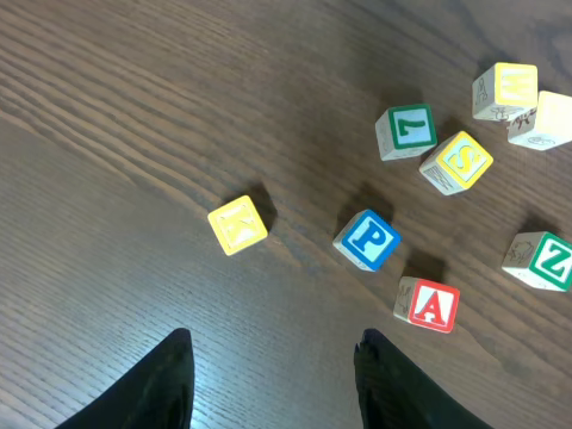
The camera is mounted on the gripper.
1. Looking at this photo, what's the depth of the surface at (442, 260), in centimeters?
Around 28.5 centimeters
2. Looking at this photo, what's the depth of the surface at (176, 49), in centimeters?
Around 28.9 centimeters
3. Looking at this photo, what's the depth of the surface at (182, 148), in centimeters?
Around 28.2 centimeters
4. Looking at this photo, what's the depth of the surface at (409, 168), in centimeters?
Around 29.1 centimeters
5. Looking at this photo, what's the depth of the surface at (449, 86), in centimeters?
Around 29.9 centimeters
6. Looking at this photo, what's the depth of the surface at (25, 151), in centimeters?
Around 27.4 centimeters
